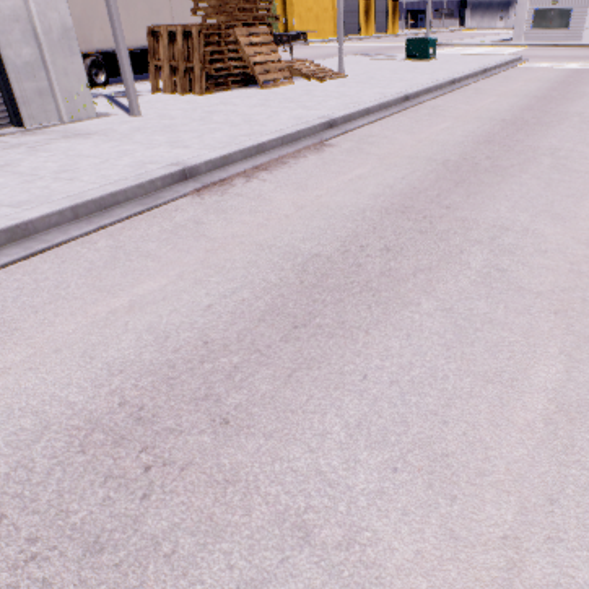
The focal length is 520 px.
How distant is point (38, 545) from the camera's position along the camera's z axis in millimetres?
2580

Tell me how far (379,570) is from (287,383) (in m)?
1.64

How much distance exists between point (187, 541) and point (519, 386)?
2373mm

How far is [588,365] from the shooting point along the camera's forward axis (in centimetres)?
359

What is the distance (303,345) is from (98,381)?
1.52 m

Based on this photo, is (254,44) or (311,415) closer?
(311,415)

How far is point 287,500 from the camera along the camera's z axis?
2.69 metres

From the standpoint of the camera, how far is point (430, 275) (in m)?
5.20

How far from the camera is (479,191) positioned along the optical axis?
25.6ft

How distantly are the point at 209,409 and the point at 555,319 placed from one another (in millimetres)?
2941

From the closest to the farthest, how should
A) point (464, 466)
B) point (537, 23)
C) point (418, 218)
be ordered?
point (464, 466), point (418, 218), point (537, 23)

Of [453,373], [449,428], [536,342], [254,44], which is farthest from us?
[254,44]

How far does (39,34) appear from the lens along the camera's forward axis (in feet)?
44.1

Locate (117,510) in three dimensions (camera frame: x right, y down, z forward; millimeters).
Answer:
(-931, 1159, 2743)

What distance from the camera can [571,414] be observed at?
3.12 m

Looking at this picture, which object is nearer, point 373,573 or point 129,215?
point 373,573

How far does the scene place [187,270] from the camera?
224 inches

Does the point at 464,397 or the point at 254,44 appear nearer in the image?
the point at 464,397

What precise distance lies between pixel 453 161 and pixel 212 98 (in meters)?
9.53

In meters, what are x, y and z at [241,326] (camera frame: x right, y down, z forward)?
(-0.43, 0.30, 4.51)

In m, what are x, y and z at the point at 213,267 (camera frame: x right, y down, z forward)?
(-0.82, -0.24, 5.72)

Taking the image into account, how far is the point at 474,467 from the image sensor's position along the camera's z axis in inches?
109

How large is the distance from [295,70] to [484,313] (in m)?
18.1
